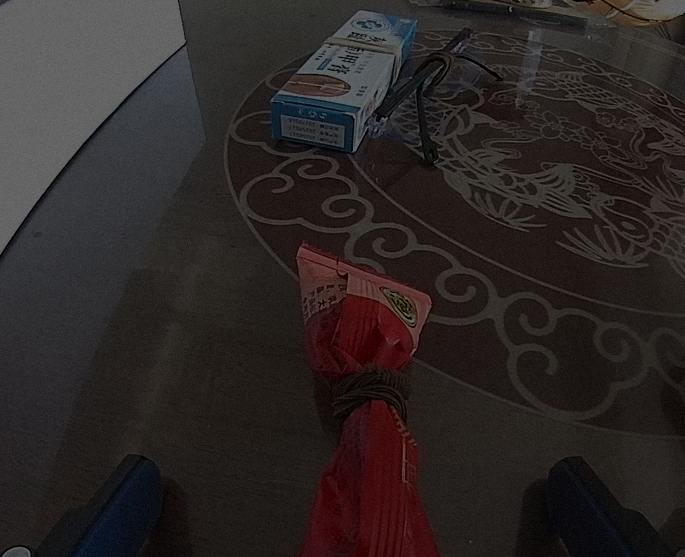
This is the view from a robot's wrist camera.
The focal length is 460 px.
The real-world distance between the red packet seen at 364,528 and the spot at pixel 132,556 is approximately 5.7 centimetres.
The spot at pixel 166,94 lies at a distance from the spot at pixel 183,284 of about 17.2 centimetres.
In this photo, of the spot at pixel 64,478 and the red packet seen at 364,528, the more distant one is the spot at pixel 64,478.
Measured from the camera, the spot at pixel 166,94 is 26.4 centimetres away.
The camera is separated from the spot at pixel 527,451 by 11.4 centimetres.
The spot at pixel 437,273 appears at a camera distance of 15.7 centimetres.
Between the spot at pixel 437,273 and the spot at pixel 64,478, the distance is 14.0 centimetres.
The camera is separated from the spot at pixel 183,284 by 15.7 centimetres.
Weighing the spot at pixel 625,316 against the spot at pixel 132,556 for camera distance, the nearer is the spot at pixel 132,556.
